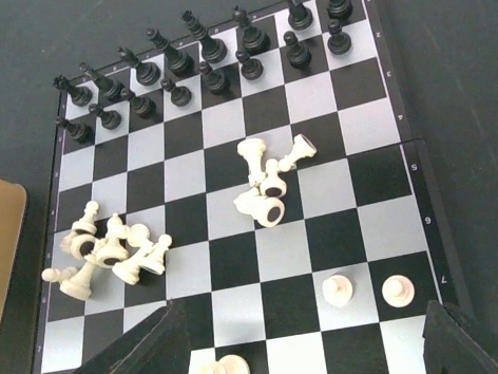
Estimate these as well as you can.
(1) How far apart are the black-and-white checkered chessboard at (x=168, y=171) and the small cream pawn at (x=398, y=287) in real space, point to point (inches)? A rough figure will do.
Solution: 7 inches
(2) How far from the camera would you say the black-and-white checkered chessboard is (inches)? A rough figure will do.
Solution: 11 inches
